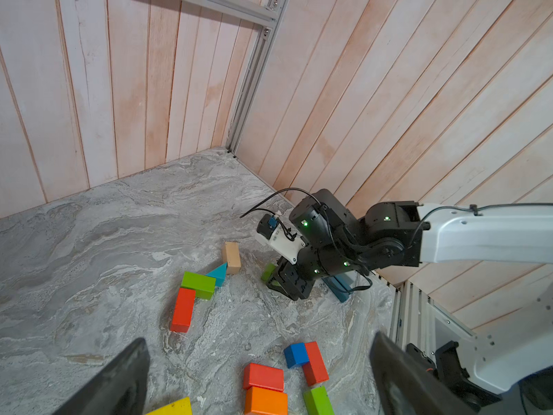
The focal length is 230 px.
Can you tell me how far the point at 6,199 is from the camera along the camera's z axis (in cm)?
35.1

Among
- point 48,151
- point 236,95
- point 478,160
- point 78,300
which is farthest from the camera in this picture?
point 236,95

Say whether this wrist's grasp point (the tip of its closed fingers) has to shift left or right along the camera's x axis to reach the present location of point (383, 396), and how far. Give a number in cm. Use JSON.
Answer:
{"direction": "right", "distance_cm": 4.6}

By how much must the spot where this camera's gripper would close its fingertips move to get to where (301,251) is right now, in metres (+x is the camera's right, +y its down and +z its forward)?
(0.050, 0.024, 0.335)

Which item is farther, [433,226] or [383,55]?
[383,55]

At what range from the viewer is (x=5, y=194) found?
347 mm

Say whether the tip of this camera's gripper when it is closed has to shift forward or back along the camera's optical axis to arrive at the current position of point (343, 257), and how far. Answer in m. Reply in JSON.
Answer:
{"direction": "forward", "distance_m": 0.265}

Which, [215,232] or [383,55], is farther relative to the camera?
[383,55]

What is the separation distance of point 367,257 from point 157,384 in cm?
34.8

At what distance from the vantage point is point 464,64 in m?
0.53

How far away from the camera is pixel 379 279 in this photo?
27.35 inches

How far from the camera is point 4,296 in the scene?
0.982 feet

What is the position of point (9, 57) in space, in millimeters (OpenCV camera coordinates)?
(-347, -184, 279)

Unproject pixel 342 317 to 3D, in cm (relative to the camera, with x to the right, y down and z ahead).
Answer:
(15.0, 24.0, 54.8)

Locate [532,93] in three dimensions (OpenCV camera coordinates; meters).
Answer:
(0.506, -0.212, 0.508)

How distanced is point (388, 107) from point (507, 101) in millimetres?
219

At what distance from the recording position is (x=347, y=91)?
2.113ft

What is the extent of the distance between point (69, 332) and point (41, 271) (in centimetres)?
11.0

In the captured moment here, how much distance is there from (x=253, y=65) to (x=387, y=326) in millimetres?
763

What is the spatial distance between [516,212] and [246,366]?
1.388ft

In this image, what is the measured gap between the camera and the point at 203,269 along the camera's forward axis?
0.47 metres

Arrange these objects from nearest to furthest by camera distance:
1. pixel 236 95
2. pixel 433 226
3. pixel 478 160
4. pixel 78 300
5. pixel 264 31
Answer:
1. pixel 433 226
2. pixel 78 300
3. pixel 478 160
4. pixel 264 31
5. pixel 236 95

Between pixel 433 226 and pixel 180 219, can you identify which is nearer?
pixel 433 226

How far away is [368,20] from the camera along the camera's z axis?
571 mm

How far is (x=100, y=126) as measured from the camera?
0.42 meters

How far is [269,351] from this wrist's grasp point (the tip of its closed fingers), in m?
0.38

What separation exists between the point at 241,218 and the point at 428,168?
49.9 cm
